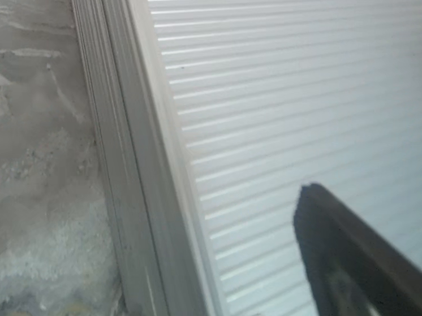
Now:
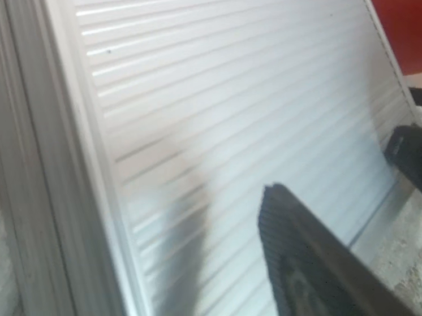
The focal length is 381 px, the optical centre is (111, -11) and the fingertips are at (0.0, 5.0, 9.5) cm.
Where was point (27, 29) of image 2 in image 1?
[125, 60]
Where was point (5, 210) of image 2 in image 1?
[107, 198]
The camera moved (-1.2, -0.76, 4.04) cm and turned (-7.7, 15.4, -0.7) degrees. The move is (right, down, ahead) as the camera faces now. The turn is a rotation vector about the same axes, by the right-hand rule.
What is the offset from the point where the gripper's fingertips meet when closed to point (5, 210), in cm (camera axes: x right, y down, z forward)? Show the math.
Same point in image 1: (107, 198)
Lens distortion: small
With the camera's turn undone = (107, 198) rotated by (7.7, -15.4, 0.7) degrees = (3, 141)
Disparity in y = 141 − 210 = -69 px
Pixels from centre = 141 − (-11) = 152 px
Depth = (focal length × move down − pixels from centre × move ahead) / disparity = (381 × (-0.76) − 152 × 4.04) / (-69) = (-289.56 − 614.08) / (-69) = -903.64 / (-69) = 13.1 cm
Right of the camera ≈ -3.7 cm
Down from the camera ≈ 7.1 cm
From the fingertips = (right, down, depth) − fingertips = (-3.7, 7.1, 13.1) − (0.0, 5.0, 9.5) = (-3.7, 2.1, 3.6) cm
Between the fingers? no
